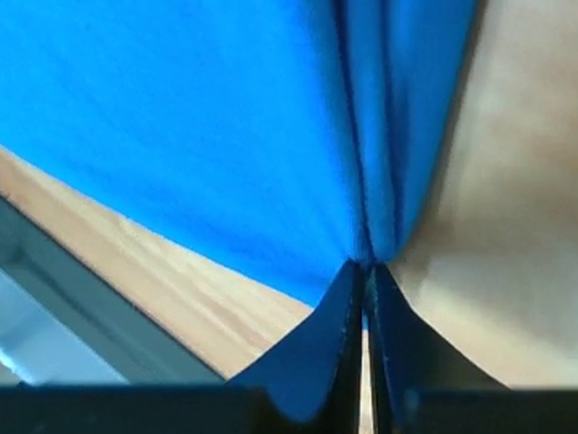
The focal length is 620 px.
is the blue cloth at (202,13) more right than the gripper fingers
(yes/no)
no
How much reach is still needed along the approach axis to get level with the blue cloth at (202,13)? A rough figure will do. Say it as you would aloud.
three centimetres
